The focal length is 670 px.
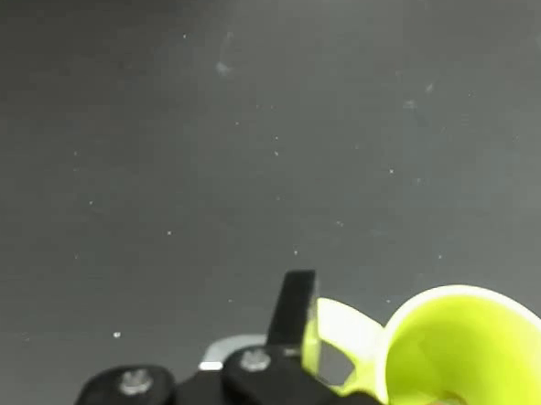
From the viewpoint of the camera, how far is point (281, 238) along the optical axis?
1.209 feet

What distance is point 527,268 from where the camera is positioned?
39.4 centimetres

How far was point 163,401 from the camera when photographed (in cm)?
10.6

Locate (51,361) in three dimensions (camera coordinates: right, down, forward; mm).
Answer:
(-92, 69, 305)

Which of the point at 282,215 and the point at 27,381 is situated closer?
the point at 27,381

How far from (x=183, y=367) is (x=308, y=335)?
7.70 inches

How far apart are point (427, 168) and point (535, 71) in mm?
166

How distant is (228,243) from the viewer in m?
0.359

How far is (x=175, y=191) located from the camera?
372 millimetres

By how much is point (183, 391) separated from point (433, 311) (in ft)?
0.518

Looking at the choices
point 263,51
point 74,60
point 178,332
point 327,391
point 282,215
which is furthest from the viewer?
point 263,51

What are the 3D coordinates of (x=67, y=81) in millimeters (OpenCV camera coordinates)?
(-112, -68, 403)

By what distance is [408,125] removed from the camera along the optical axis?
1.463 feet

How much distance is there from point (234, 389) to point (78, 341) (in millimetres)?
220

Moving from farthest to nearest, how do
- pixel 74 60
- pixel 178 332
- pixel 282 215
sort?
pixel 74 60 > pixel 282 215 > pixel 178 332

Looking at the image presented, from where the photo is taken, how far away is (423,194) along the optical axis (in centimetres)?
41.1

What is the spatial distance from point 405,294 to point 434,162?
0.107m

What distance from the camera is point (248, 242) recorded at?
0.363 meters

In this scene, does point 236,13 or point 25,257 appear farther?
point 236,13

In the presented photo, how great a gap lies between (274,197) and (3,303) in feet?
0.475

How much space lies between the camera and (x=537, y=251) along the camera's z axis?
404 millimetres

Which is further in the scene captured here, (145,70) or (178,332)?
(145,70)

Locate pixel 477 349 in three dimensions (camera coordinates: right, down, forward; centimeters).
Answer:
(8.6, 6.2, 26.9)
